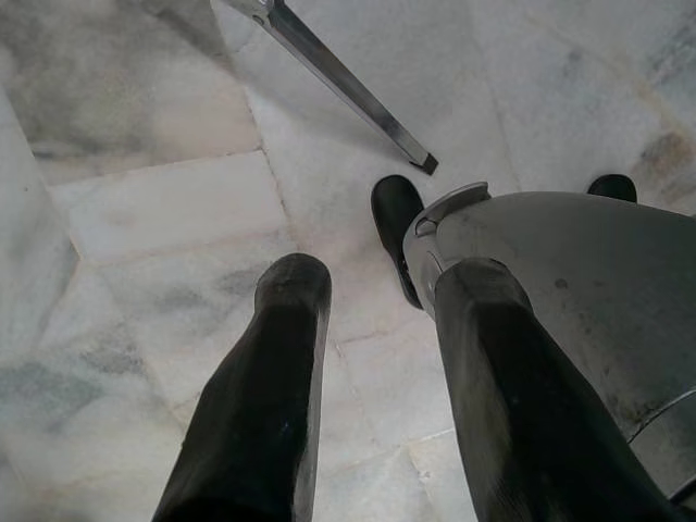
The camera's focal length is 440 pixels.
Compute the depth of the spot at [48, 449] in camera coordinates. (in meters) It's 0.620 m away.
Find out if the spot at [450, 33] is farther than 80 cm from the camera No.
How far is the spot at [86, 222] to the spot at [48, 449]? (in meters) approx 0.337 m
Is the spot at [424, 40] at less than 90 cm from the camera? Yes.
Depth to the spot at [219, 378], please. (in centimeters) That's 6.6 cm.
